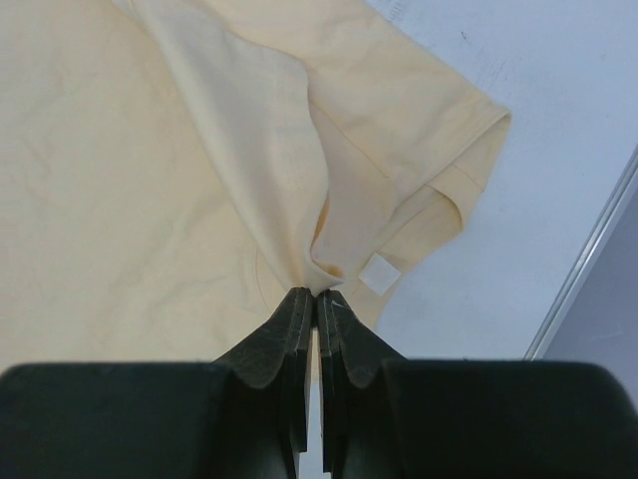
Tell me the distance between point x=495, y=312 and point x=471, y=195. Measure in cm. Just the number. 11.2
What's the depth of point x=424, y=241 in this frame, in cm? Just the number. 32.0
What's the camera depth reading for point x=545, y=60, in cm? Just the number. 29.7
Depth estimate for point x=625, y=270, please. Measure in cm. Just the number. 35.7
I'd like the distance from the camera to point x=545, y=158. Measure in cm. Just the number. 31.7
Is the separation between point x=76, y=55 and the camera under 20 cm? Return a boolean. false
